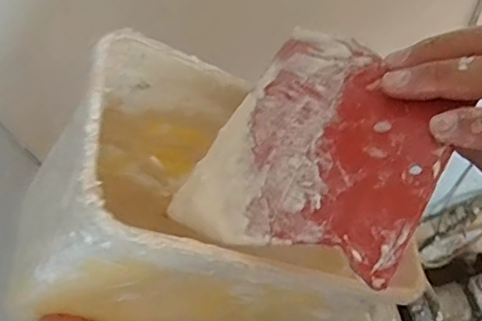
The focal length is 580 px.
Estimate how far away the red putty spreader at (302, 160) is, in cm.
26.4
